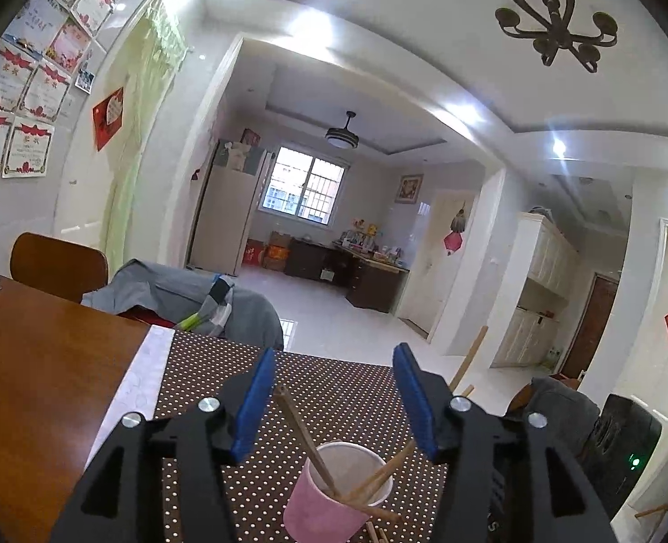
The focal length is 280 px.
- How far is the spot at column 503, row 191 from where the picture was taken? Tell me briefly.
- Its depth is about 2.60 m.
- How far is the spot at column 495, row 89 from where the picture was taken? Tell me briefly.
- Its depth is about 1.61 m.
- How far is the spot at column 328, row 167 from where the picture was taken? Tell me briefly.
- Its depth is about 4.64 m.
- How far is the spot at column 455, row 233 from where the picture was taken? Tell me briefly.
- Its depth is about 3.40 m.
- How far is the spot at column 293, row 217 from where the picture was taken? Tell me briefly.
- Its depth is about 4.64 m.
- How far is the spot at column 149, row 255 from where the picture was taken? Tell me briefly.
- Its depth is about 1.75 m.
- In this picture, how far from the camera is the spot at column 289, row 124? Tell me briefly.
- Its depth is about 4.02 m.
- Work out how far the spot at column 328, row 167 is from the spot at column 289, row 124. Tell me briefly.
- roughly 1.06 m
